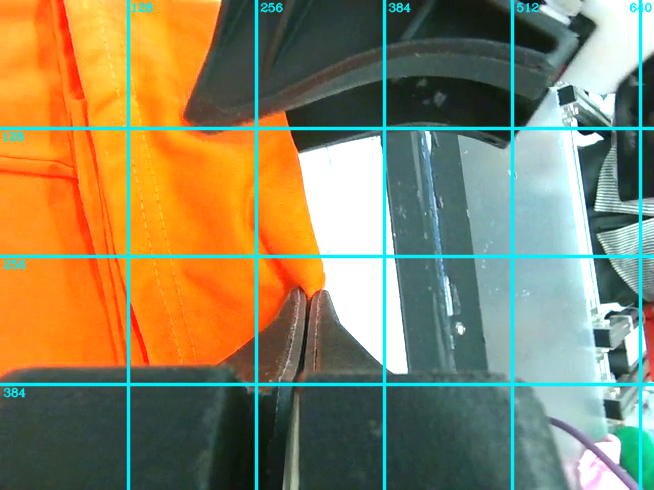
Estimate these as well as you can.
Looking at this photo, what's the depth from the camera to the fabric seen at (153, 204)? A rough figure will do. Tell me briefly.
Roughly 15 cm.
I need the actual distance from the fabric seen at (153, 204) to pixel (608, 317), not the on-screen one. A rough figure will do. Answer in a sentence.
That's roughly 85 cm.
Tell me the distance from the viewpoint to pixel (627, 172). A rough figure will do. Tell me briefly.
14 cm, roughly.
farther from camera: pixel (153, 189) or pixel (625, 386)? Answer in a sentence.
Pixel (625, 386) lies farther out.
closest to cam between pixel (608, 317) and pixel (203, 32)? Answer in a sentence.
Pixel (203, 32) is the nearer one.
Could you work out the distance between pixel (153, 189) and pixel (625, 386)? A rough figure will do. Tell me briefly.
85 cm
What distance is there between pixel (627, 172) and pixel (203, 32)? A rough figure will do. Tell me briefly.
Roughly 16 cm in a straight line.
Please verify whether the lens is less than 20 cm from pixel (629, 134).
yes
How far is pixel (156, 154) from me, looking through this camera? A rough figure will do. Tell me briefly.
15 cm, roughly.
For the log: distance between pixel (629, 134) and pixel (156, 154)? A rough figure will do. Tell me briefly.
~17 cm
